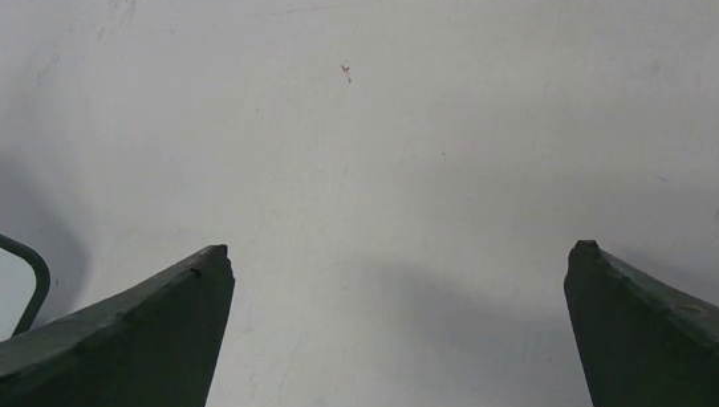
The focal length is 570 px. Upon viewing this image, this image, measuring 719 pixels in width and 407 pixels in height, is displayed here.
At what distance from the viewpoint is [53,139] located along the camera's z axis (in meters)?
0.413

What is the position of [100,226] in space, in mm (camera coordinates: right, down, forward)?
(-153, 13, 352)

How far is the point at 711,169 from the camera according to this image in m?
0.160

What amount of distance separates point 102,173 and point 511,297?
0.910 ft

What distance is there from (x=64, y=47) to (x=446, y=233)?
367 millimetres

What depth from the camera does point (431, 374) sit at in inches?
7.94

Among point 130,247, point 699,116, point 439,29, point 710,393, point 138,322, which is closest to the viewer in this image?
point 710,393

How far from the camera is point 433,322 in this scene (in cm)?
20.6

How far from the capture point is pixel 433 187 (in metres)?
0.220

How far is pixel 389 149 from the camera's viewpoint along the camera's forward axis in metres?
0.238

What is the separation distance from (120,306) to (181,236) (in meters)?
0.207

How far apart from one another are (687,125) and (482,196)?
72 millimetres

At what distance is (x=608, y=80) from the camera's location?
0.188 meters

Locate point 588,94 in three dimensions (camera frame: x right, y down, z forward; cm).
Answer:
(8.0, -3.8, 19.1)

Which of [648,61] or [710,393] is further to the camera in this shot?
[648,61]

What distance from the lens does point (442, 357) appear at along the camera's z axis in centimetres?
20.0

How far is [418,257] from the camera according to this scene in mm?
216

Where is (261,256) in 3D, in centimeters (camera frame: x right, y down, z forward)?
(-4.3, 2.4, 26.5)

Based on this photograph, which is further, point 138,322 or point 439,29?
point 439,29

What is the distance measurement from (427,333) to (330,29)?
15.5cm

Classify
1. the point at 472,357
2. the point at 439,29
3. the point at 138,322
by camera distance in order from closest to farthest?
the point at 138,322
the point at 472,357
the point at 439,29

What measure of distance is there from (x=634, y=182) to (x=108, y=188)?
0.301 meters

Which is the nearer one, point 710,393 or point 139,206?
point 710,393
